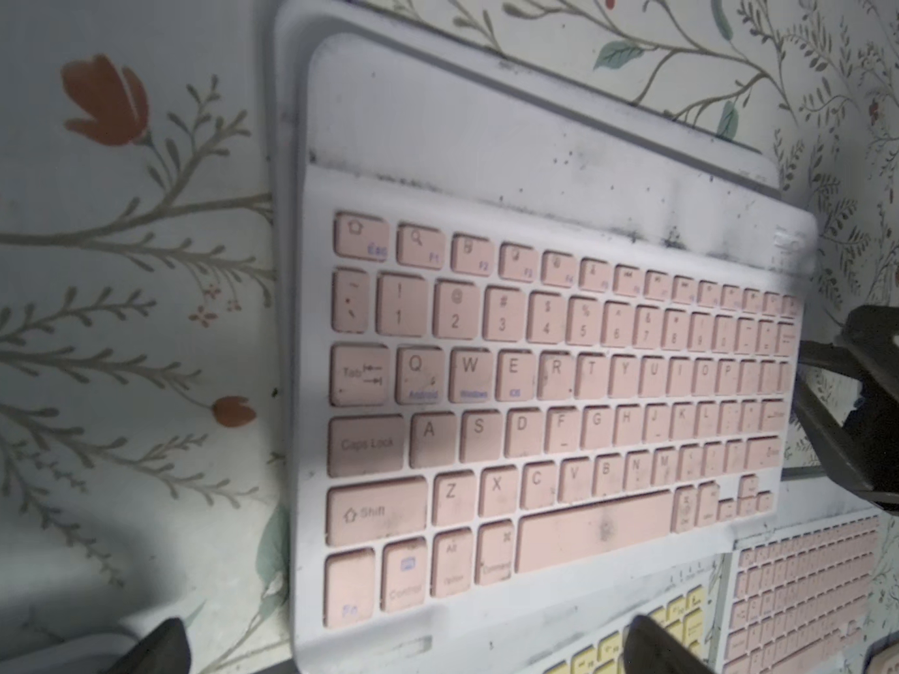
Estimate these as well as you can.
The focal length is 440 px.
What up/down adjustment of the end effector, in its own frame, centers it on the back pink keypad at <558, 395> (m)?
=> Up 0.023 m
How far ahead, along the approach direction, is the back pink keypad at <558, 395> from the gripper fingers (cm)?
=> 6.3 cm
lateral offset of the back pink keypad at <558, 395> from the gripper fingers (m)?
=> Right 0.050 m
